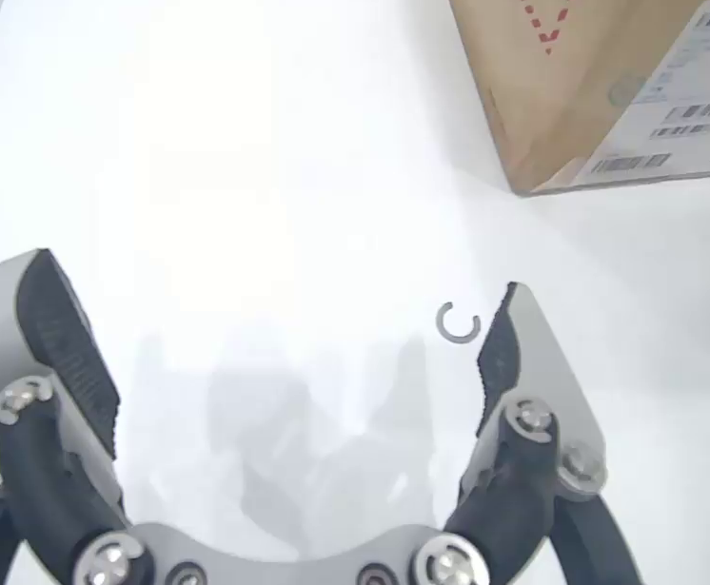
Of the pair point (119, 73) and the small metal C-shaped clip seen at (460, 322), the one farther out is point (119, 73).
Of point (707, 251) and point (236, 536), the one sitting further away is point (707, 251).
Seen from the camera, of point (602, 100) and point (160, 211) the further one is point (160, 211).
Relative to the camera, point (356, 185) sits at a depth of 0.229 metres.
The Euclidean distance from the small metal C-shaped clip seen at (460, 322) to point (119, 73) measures 0.251 metres.
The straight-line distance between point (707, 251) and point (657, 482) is 0.106 metres.
